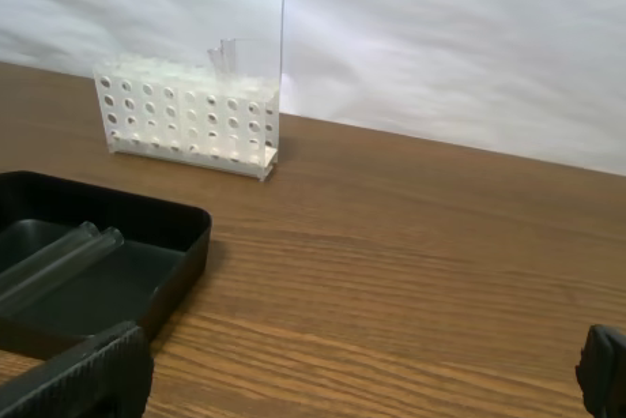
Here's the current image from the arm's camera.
With respect to the fingers, the black rectangular plastic tray at [192, 260] is located on the left.
The sideways correction needed to align the end effector with the white perforated plastic rack at [183, 120] is 7.8in to the left.
Along the gripper's pointing direction, the white perforated plastic rack at [183, 120] lies ahead of the fingertips by 15.1in.
